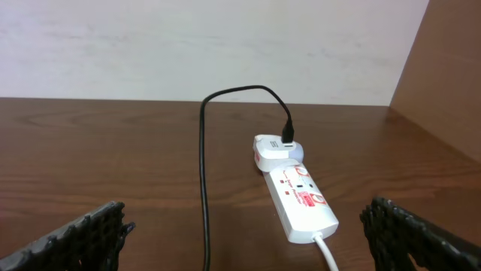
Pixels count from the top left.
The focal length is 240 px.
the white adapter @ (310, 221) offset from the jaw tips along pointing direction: 14.2 cm
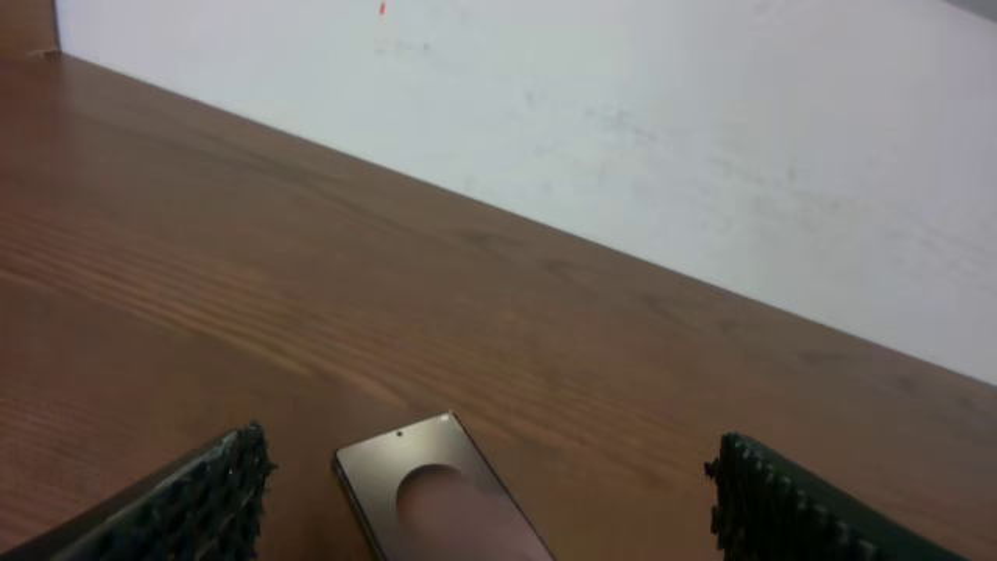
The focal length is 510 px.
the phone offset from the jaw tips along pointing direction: 10.5 cm
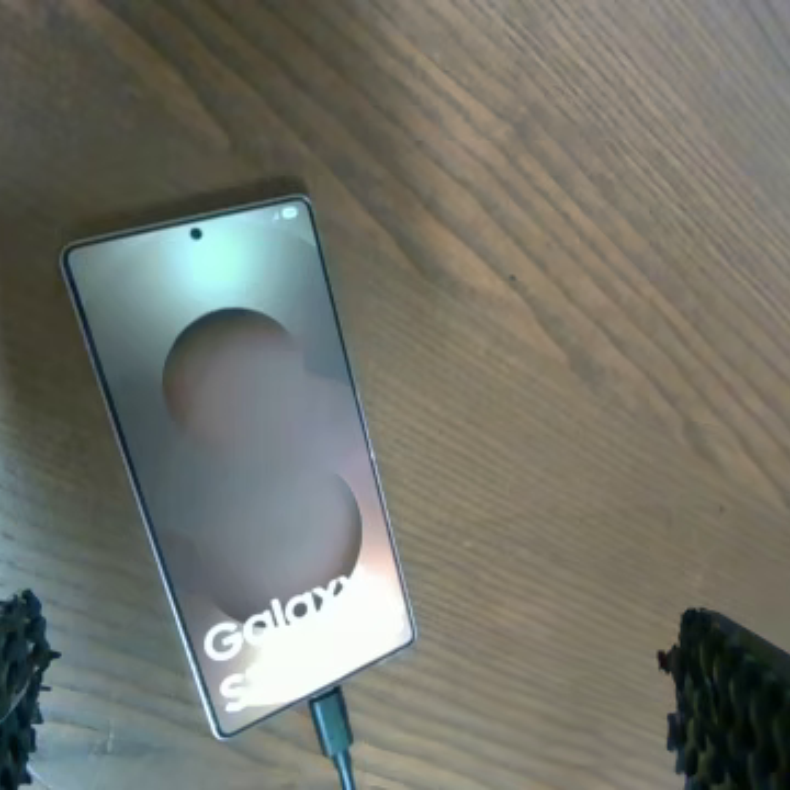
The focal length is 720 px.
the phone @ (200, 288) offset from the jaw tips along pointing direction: 13.3 cm
